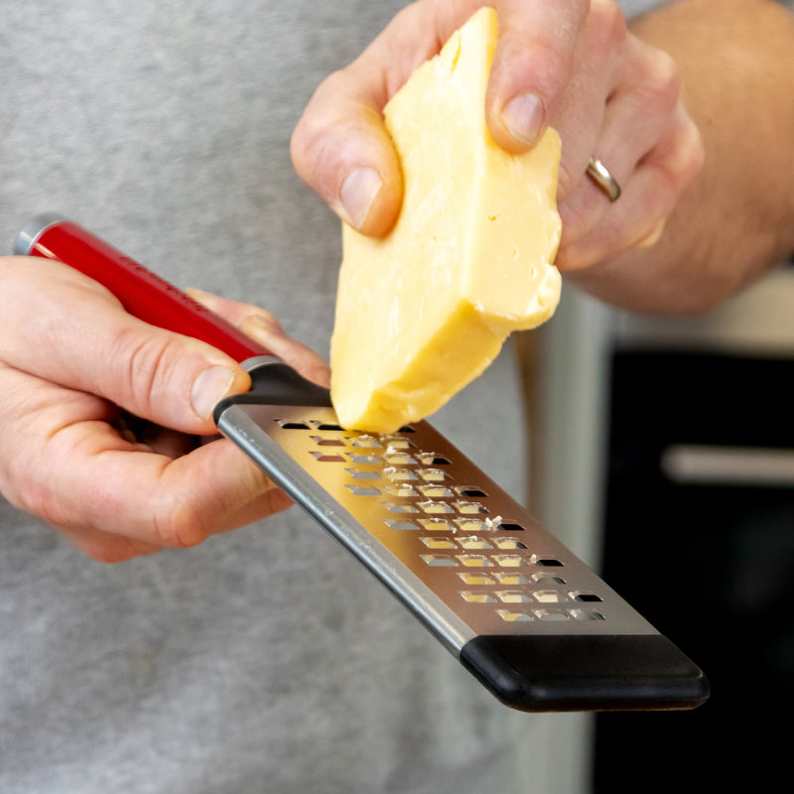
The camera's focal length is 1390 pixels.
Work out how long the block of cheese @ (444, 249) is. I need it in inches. 4.9
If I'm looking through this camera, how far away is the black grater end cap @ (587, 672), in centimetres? 32.5
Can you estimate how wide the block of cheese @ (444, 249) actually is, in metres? 0.063
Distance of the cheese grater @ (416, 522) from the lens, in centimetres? 37.6
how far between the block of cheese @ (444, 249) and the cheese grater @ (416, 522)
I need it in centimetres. 7.7
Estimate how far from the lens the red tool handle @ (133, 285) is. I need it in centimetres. 46.5
